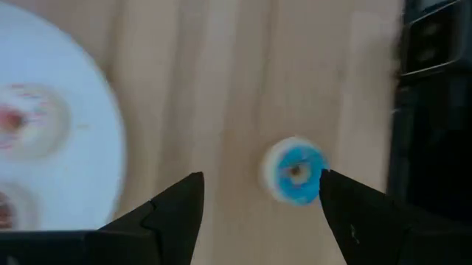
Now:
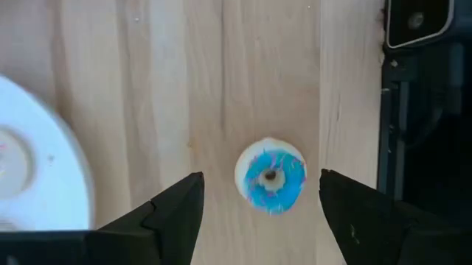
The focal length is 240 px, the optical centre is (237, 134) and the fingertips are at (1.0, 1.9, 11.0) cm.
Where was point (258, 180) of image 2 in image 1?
[285, 173]
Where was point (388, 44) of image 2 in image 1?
[404, 70]
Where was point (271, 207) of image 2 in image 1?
[296, 199]
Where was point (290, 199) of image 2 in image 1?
[314, 193]
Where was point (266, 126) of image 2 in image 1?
[293, 126]
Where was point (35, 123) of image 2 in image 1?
[79, 88]
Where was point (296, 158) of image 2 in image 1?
[320, 157]
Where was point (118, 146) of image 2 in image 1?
[153, 125]
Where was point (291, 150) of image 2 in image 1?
[316, 149]
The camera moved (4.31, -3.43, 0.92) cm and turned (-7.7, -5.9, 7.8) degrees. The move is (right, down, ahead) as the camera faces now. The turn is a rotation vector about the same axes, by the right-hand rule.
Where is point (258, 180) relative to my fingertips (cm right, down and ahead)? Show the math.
Match in image 1: (285, 173)
Lens distortion: small
Corrected for the turn = (285, 173) rotated by (7.7, 5.9, -7.8) degrees = (313, 132)
Parallax in x = 313 - 258 = 55 px
Pixels from centre = 313 - 237 = 76 px
Depth = (focal length · move right - pixels from centre · move ahead) / parallax = (240 · 4.31 - 76 · 0.92) / 55 = (1034.4 - 69.92) / 55 = 964.48 / 55 = 17.5 cm
Right of the camera = (x - centre x) · depth / focal length = (258 - 237) · 17.5 / 240 = 1.5 cm
Down from the camera = (y - centre y) · depth / focal length = (180 - 134) · 17.5 / 240 = 3.4 cm
Offset = (right, down, depth) - fingertips = (1.5, 3.4, 17.5) - (1.0, 1.9, 11.0) = (0.5, 1.5, 6.5) cm
Is that point where the fingertips would close? no
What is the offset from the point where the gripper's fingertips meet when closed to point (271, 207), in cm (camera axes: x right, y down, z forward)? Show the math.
Match in image 1: (296, 199)
Lens distortion: small
Corrected for the turn = (296, 199) rotated by (7.7, 5.9, -7.8) degrees = (327, 157)
Parallax in x = 327 - 271 = 56 px
Pixels from centre = 327 - 237 = 90 px
Depth = (focal length · move right - pixels from centre · move ahead) / parallax = (240 · 4.31 - 90 · 0.92) / 56 = (1034.4 - 82.8) / 56 = 951.6 / 56 = 17.0 cm
Right of the camera = (x - centre x) · depth / focal length = (271 - 237) · 17.0 / 240 = 2.4 cm
Down from the camera = (y - centre y) · depth / focal length = (207 - 134) · 17.0 / 240 = 5.2 cm
Offset = (right, down, depth) - fingertips = (2.4, 5.2, 17.0) - (1.0, 1.9, 11.0) = (1.4, 3.3, 6.0) cm
Is that point where the fingertips would close? no
